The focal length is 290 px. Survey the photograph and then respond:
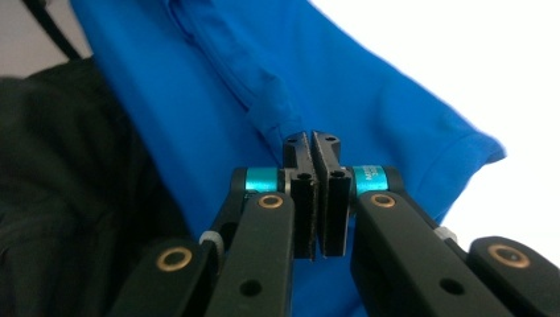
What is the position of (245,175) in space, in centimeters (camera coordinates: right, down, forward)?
(-1.1, 0.5, 9.1)

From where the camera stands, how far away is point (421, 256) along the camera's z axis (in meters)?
0.053

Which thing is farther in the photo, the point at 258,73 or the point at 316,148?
the point at 258,73

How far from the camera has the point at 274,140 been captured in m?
0.143

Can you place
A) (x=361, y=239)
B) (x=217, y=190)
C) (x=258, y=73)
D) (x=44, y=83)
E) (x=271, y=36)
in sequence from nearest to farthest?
(x=361, y=239) < (x=217, y=190) < (x=258, y=73) < (x=271, y=36) < (x=44, y=83)

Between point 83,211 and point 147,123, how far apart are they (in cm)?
14.9

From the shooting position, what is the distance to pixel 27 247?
209 mm

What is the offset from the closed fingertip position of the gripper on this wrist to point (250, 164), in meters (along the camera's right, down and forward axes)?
(-0.024, -0.003, 0.039)

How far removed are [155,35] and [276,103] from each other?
0.109 meters

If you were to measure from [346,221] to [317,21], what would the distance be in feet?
0.561

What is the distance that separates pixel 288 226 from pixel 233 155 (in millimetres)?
97

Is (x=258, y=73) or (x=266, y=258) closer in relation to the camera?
(x=266, y=258)

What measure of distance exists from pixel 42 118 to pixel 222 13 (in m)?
0.199

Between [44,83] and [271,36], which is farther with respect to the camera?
[44,83]

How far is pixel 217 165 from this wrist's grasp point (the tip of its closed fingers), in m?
0.056

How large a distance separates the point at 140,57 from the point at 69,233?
0.535 ft

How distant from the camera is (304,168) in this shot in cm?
8.7

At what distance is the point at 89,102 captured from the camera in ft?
0.972

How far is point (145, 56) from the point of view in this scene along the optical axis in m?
0.184

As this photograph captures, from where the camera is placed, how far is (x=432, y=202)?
153 millimetres

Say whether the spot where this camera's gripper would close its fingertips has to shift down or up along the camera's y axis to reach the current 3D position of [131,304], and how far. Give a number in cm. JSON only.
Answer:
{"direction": "down", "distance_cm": 1.8}

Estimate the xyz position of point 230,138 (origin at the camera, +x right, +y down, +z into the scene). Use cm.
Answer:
(-2.7, -1.1, 15.9)

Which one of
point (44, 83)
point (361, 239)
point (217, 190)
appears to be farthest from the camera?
point (44, 83)

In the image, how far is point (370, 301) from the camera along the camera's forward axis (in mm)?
71

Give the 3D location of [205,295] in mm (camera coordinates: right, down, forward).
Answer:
(-14, 26, 55)

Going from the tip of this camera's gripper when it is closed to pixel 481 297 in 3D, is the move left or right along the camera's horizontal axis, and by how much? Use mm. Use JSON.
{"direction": "right", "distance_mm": 23}

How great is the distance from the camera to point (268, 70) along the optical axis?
166 millimetres
